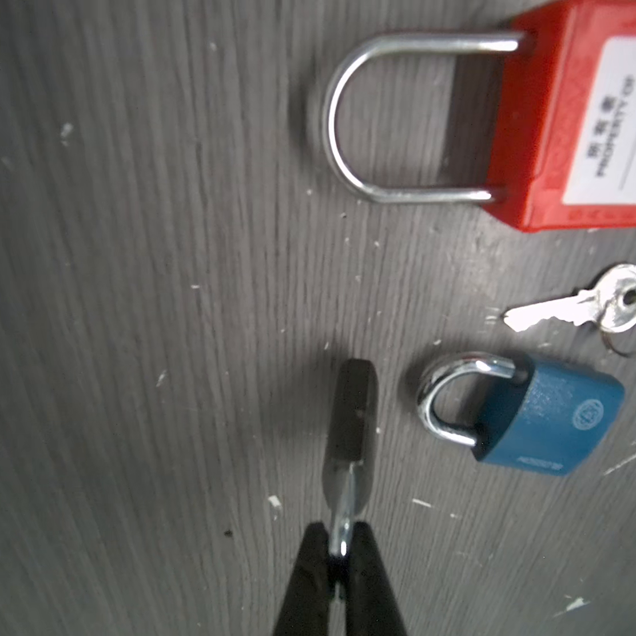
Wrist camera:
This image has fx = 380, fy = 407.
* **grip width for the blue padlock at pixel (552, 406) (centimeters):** 3.6
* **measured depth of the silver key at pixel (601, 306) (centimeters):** 11.6
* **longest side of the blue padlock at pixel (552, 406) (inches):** 2.4
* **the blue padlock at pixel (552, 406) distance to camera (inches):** 4.5
